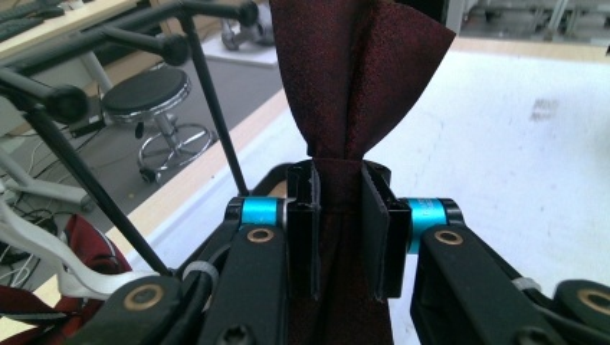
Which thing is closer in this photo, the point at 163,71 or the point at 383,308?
the point at 383,308

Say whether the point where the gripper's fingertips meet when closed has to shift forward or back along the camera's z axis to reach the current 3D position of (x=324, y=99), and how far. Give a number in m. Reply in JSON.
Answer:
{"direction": "back", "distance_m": 0.027}

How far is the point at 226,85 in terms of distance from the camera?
6.688ft

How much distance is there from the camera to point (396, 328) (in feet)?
0.688

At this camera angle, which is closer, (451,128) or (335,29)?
(335,29)

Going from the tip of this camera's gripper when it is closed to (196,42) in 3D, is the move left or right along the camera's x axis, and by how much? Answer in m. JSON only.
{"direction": "left", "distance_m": 0.074}

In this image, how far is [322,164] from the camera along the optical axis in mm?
88

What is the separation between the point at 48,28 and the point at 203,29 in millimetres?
1812

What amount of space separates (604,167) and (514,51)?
0.275m

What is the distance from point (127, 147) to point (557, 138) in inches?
70.03

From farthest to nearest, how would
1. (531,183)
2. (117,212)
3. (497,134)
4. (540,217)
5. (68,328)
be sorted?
(497,134), (531,183), (540,217), (117,212), (68,328)

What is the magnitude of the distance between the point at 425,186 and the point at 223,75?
6.887 feet

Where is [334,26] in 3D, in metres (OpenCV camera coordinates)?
(0.008, -0.040, 0.086)

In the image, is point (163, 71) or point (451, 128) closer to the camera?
point (451, 128)

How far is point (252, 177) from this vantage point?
13.48 inches

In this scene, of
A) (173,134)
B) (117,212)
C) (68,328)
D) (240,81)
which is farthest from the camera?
(240,81)

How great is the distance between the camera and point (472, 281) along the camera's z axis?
51 mm

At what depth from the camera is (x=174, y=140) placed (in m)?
1.327

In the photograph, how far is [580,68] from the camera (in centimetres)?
41.7

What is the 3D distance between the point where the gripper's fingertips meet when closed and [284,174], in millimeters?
197

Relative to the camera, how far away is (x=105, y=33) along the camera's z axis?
0.139 metres

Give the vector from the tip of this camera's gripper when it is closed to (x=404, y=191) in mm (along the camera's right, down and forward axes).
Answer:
(85, 11, 184)

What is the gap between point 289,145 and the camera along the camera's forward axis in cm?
37.6

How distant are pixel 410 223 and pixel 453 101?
38.5 centimetres

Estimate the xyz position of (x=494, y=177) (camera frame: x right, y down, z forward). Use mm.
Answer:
(180, 5, 296)

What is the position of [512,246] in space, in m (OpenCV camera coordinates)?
(0.161, 0.058, 0.241)

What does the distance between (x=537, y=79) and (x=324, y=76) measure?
0.456 metres
